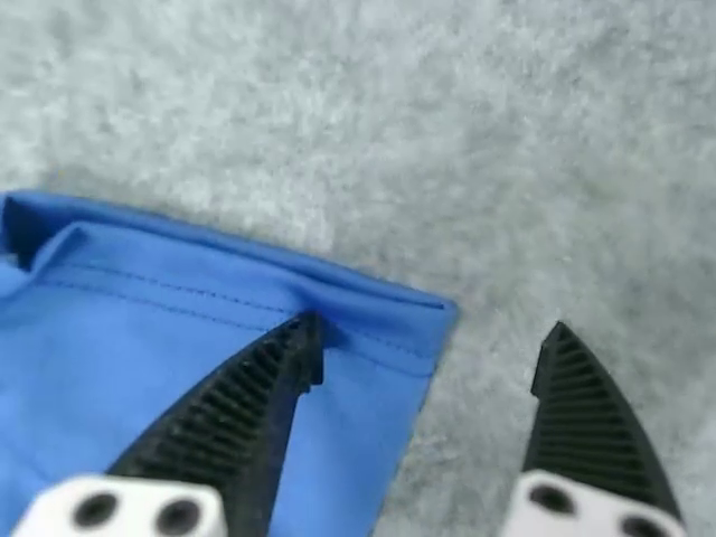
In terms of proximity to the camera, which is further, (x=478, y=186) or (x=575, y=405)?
(x=478, y=186)

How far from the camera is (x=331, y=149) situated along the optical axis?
114 millimetres

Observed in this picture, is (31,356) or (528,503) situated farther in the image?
(31,356)

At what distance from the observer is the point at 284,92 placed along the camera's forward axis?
0.111m

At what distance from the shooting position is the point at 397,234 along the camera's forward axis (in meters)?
0.119

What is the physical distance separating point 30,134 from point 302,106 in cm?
5.9

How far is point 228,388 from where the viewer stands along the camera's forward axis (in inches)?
3.97

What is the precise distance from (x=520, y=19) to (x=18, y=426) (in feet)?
0.497

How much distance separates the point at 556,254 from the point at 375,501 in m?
0.081

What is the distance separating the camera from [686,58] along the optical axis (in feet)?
0.357

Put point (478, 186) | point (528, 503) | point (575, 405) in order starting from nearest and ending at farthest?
point (528, 503)
point (575, 405)
point (478, 186)

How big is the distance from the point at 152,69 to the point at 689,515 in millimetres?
182

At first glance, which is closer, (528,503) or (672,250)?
(528,503)

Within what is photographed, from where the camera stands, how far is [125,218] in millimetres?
115

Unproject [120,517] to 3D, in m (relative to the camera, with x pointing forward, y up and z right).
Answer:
(0.070, -0.035, -0.032)

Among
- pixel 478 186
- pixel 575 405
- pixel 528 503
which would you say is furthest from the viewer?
pixel 478 186

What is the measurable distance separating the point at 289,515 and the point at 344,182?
3.58 inches

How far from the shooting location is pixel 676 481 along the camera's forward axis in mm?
139

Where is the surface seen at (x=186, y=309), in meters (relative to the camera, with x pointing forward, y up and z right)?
(0.123, -0.012, -0.040)

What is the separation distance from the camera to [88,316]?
0.401ft

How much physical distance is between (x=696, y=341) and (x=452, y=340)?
6.2 cm

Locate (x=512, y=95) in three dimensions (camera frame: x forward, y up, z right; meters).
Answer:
(0.112, 0.036, 0.035)

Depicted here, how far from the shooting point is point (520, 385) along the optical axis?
0.130m
